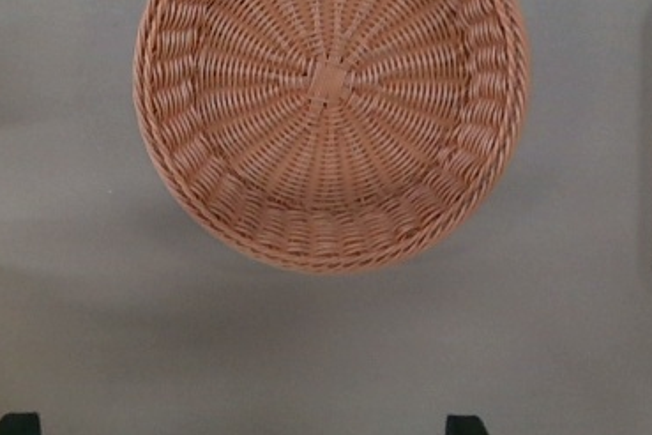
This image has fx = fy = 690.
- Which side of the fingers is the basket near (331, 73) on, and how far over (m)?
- 0.04 m right.
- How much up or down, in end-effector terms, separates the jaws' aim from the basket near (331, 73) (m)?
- 0.09 m up.
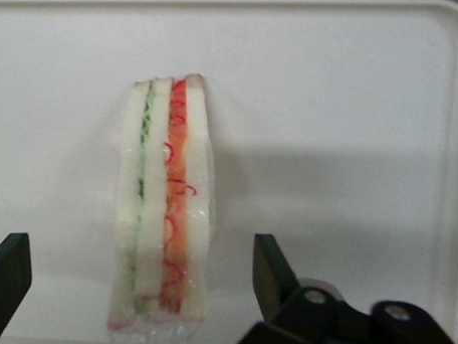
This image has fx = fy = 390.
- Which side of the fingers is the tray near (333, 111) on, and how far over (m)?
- 0.12 m right.
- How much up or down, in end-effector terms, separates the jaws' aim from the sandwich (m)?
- 0.01 m up.
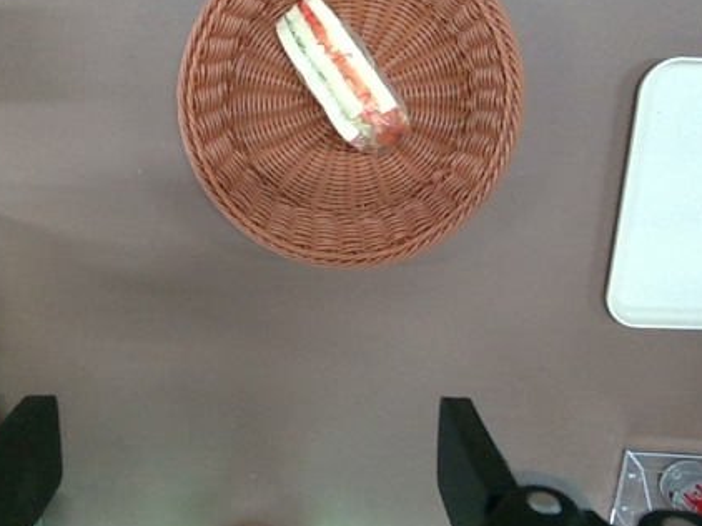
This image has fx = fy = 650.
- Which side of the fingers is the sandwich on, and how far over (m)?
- 0.04 m right.
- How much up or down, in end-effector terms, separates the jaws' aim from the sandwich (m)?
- 0.09 m up.
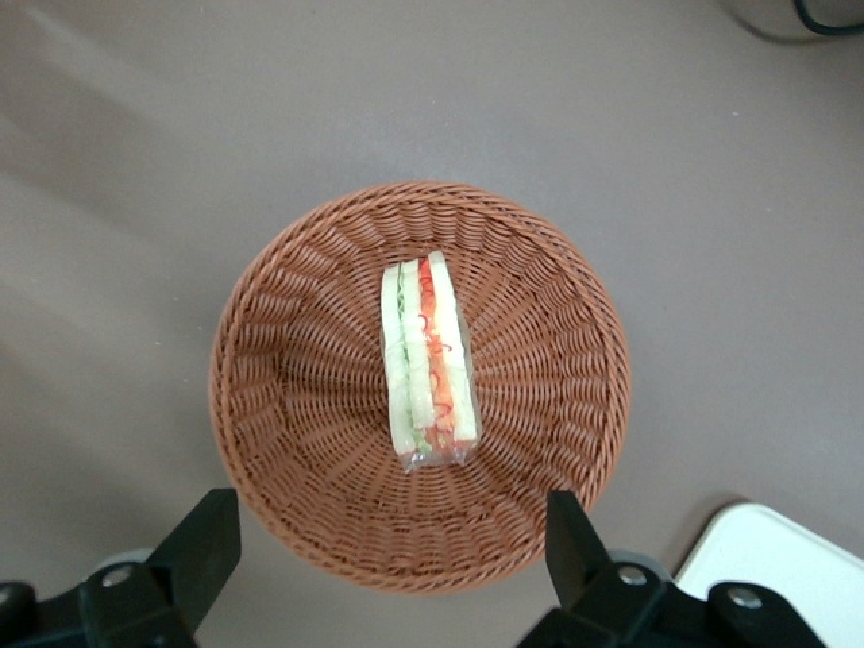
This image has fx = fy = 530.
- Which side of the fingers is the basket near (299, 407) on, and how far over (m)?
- 0.09 m left.
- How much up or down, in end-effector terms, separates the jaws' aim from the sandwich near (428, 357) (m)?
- 0.01 m up.
